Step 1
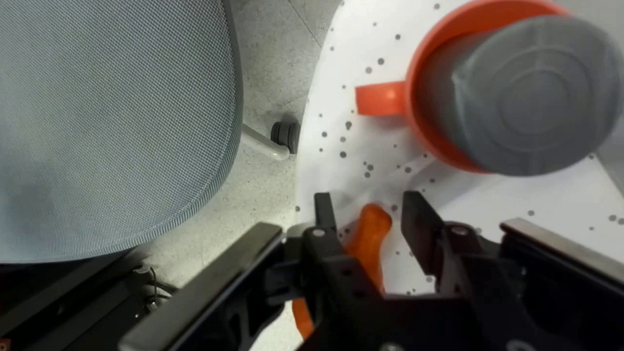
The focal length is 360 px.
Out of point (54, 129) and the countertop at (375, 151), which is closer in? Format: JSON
{"answer": "countertop at (375, 151)"}
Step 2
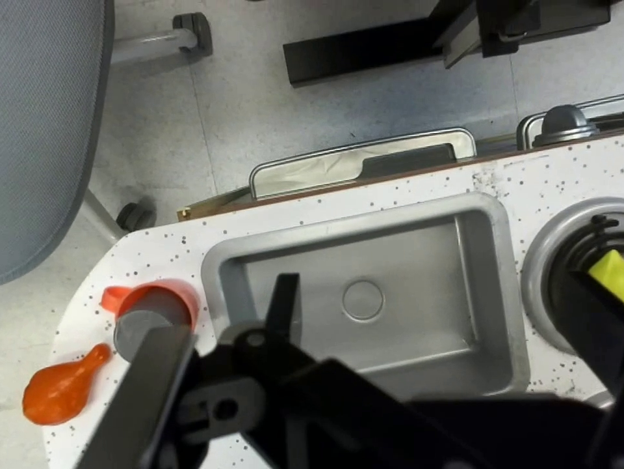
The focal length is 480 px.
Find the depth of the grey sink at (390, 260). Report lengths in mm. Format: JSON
{"answer_mm": 449}
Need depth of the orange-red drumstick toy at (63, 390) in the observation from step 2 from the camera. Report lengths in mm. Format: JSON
{"answer_mm": 380}
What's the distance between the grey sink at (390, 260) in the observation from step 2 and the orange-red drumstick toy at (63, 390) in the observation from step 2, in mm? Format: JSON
{"answer_mm": 287}
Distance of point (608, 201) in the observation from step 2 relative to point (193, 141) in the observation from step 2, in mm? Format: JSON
{"answer_mm": 739}
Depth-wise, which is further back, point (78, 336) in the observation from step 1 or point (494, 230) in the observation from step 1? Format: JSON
{"answer": "point (78, 336) in the observation from step 1"}
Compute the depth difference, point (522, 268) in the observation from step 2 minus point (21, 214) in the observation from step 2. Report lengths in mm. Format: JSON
{"answer_mm": -130}
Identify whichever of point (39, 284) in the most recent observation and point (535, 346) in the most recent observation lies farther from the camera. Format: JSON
{"answer": "point (39, 284) in the most recent observation"}
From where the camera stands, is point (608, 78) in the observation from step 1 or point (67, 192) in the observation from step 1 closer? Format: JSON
{"answer": "point (608, 78) in the observation from step 1"}
